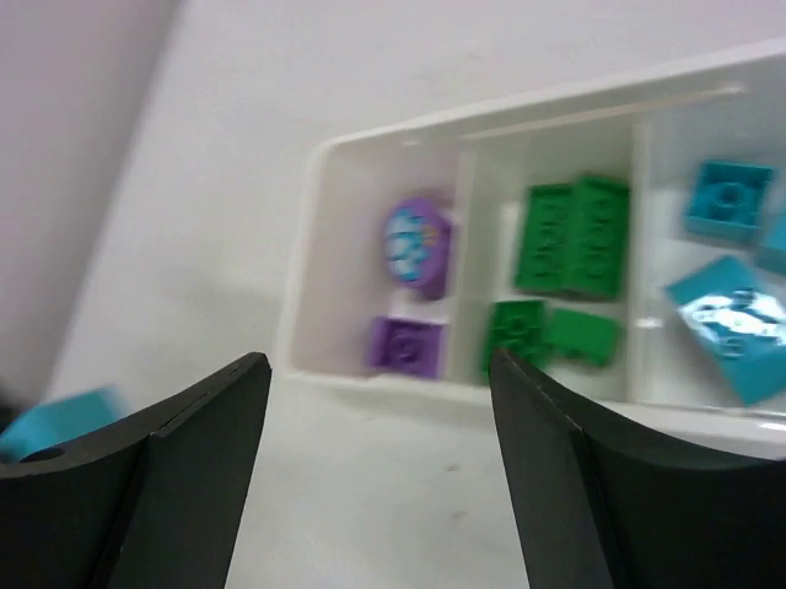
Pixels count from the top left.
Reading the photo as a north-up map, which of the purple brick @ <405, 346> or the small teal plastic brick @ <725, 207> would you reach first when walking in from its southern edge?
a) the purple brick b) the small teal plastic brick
a)
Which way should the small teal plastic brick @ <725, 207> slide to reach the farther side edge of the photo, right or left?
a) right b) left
b)
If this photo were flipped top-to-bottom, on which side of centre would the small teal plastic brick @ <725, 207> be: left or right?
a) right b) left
a)
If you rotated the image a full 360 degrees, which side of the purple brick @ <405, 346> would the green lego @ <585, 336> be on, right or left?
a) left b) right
b)
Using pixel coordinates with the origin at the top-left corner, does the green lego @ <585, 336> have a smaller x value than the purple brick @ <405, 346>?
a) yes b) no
b)
